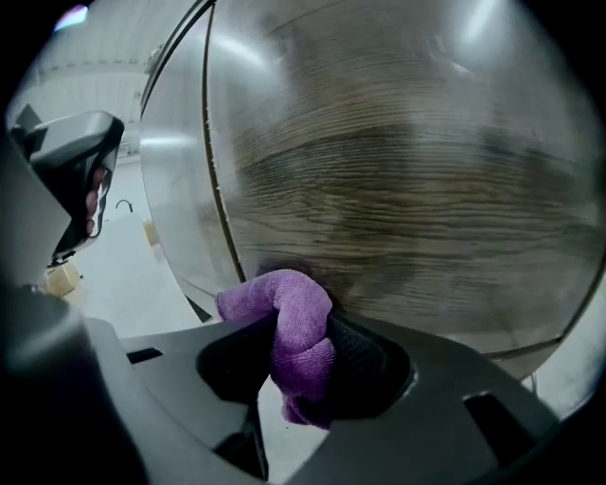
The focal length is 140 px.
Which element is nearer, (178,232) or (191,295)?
(178,232)

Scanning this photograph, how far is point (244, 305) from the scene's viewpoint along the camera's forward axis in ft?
0.333

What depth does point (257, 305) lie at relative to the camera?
10.0 cm

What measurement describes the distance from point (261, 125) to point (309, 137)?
35 mm

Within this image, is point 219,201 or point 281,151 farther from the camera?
point 219,201

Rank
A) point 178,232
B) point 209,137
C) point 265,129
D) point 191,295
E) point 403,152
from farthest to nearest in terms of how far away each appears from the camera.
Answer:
point 191,295
point 178,232
point 209,137
point 265,129
point 403,152

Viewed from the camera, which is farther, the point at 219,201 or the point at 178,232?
the point at 178,232

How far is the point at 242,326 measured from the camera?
0.068m

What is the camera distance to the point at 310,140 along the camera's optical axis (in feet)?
0.217

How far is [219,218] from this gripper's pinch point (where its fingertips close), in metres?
0.104

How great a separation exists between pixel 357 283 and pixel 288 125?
0.331ft

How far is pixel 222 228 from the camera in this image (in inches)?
4.89

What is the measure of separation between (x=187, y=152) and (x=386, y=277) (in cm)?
21.0

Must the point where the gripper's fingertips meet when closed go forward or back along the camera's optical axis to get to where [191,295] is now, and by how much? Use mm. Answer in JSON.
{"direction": "forward", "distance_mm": 192}

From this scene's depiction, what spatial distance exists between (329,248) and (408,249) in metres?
0.043

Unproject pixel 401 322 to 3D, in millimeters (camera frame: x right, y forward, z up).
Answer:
(65, 77, -54)

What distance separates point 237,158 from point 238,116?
0.031m

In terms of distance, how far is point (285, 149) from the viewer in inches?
2.90

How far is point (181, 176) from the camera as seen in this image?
13.4cm

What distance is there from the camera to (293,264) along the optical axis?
101 millimetres

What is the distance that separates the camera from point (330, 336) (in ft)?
0.290

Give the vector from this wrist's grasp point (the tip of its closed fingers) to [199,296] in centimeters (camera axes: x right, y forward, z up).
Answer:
(-22.3, 15.6, -7.0)

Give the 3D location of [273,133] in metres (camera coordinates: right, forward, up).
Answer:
(-0.018, 0.073, 0.064)

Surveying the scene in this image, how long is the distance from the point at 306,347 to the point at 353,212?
86 millimetres

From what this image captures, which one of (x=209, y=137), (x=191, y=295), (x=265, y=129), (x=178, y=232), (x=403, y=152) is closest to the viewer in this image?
(x=403, y=152)

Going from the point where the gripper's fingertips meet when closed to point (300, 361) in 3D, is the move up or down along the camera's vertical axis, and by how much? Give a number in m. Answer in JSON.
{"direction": "down", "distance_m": 0.024}

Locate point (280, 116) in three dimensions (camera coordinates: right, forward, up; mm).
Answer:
(-13, 65, 70)
